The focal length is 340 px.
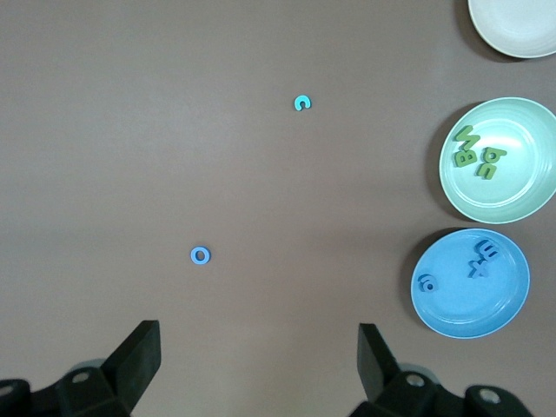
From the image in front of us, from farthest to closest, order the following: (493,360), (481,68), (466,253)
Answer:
(493,360) → (466,253) → (481,68)

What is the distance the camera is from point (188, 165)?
22.27 inches

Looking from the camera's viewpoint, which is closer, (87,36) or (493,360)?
(87,36)

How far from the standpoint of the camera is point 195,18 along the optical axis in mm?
524

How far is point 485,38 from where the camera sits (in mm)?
503

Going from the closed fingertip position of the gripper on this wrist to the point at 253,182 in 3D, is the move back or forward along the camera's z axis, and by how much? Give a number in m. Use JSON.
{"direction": "forward", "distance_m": 0.404}

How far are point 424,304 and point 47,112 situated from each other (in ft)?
2.365

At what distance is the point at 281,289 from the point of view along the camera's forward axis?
601 mm

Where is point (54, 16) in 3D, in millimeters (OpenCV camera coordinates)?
(-358, -309, 529)

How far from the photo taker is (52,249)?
0.599 metres

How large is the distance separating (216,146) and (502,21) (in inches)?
19.01

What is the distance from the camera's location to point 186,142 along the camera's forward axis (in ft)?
1.834

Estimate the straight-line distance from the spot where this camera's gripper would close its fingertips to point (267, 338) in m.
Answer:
0.485

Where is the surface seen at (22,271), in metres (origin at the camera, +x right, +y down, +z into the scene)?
(-0.471, 0.108, 0.608)

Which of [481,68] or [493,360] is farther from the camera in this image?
[493,360]

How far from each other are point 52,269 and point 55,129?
249 millimetres

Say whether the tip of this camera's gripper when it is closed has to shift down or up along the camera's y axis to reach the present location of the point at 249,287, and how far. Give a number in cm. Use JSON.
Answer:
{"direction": "down", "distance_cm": 7.3}

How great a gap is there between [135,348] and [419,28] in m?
0.582

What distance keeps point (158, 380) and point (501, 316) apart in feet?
2.091

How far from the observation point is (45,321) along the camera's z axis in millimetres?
624

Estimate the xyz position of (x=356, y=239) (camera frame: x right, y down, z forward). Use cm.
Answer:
(13.1, 4.7, 58.1)

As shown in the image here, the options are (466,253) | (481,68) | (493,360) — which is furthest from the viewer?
(493,360)

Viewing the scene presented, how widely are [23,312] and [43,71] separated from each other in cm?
43.4

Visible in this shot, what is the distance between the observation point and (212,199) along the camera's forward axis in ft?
1.887

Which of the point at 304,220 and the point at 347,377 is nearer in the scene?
the point at 304,220

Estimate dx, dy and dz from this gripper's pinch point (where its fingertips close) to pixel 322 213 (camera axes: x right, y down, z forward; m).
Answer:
(0.082, -0.060, 0.410)

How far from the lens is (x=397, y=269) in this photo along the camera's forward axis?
589 millimetres
